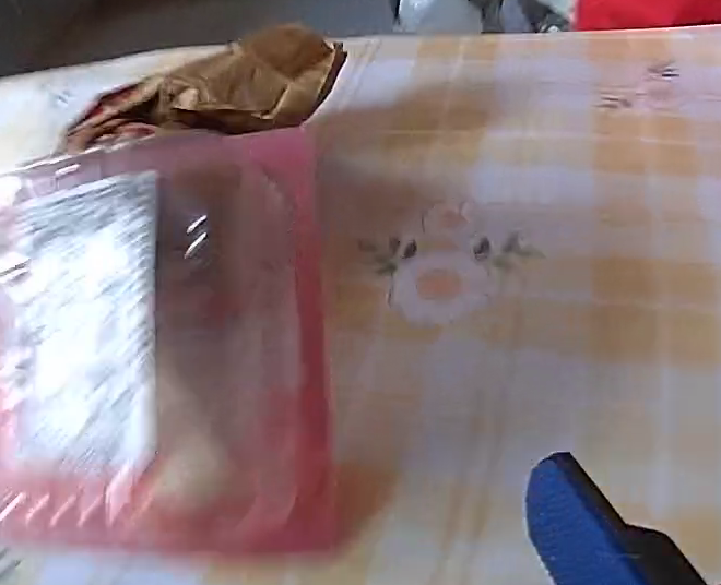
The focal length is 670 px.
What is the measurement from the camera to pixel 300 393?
0.201 meters

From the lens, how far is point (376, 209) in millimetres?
302

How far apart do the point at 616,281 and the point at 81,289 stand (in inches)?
7.50

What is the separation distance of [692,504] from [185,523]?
15.6cm

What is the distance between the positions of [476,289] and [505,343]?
28 millimetres

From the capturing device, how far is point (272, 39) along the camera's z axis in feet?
0.973

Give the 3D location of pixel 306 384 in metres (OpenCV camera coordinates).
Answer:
(-0.016, 0.028, 0.203)

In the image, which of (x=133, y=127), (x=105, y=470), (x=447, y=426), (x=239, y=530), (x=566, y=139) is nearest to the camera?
(x=105, y=470)

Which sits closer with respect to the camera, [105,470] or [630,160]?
[105,470]

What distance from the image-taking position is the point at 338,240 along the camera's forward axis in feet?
0.952

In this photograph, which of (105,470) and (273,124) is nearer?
(105,470)

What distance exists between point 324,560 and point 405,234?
144 mm

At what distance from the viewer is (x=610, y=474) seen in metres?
0.196

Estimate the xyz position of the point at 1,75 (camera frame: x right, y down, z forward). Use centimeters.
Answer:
(-96.8, -60.0, 158.7)

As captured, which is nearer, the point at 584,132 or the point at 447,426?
the point at 447,426

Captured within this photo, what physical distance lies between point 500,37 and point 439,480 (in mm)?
292

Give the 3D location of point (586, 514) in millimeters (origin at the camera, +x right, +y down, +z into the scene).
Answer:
(36, 34, 96)

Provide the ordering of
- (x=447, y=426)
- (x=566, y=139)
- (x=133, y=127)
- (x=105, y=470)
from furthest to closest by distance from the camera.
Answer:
(x=566, y=139)
(x=133, y=127)
(x=447, y=426)
(x=105, y=470)

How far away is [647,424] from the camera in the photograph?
0.205m

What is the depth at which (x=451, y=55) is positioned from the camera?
1.266 feet

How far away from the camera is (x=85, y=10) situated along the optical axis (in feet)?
6.214

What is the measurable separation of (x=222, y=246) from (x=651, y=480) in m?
0.150

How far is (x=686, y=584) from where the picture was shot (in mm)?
77
